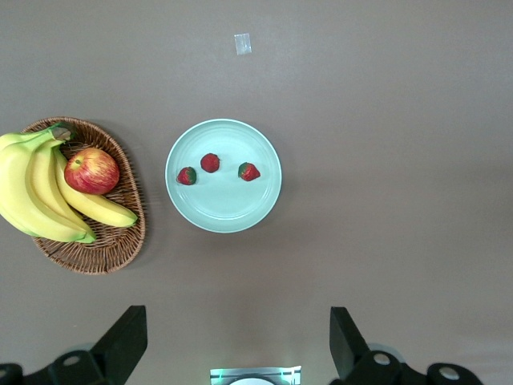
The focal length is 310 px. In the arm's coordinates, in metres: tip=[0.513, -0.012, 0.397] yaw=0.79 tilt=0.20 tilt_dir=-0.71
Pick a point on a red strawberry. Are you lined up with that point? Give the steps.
Red strawberry: at (248, 172)
Where the gripper would land: (249, 170)
Error right in the picture: about -0.001 m
Error up in the picture: about -0.002 m
Picture right, in the arm's axes = (cos(yaw), sin(yaw)) = (cos(0.79), sin(0.79)) = (0.704, 0.710)
Picture up, in the arm's axes = (-sin(yaw), cos(yaw)) = (-0.710, 0.704)
Move = error right * picture right + error up * picture up = -0.001 * (0.704, 0.710) + (-0.002) * (-0.710, 0.704) = (0.001, -0.002) m
New position = tip + move = (0.513, -0.012) + (0.001, -0.002) = (0.514, -0.014) m
Length of the move = sqrt(0.001^2 + (-0.002)^2) = 0.002 m
Lined up (within 0.02 m)? 0.002 < 0.02, so yes
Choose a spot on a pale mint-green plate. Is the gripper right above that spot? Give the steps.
Pale mint-green plate: at (223, 204)
Where the gripper would land: (249, 170)
Error right in the picture: about -0.049 m
Error up in the picture: about -0.066 m
Picture right, in the arm's axes = (cos(yaw), sin(yaw)) = (cos(0.79), sin(0.79)) = (0.704, 0.710)
Picture up, in the arm's axes = (-sin(yaw), cos(yaw)) = (-0.710, 0.704)
Move = error right * picture right + error up * picture up = -0.049 * (0.704, 0.710) + (-0.066) * (-0.710, 0.704) = (0.012, -0.081) m
New position = tip + move = (0.513, -0.012) + (0.012, -0.081) = (0.525, -0.093) m
Length of the move = sqrt(0.012^2 + (-0.081)^2) = 0.082 m
Lined up (within 0.02 m)? 0.082 >= 0.02, so no
